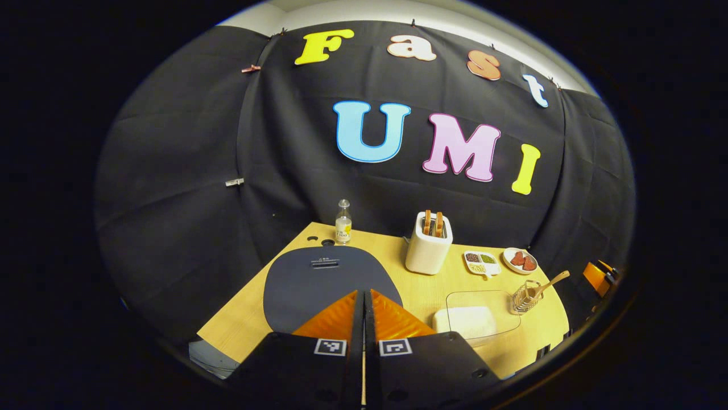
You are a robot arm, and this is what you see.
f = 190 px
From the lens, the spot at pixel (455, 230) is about 30.0 in away.
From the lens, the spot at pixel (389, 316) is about 4.2 in away.
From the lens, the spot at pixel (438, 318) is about 13.7 in away.
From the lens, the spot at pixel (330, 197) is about 31.2 in away.
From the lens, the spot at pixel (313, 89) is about 24.8 in away.
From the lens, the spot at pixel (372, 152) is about 27.9 in away.
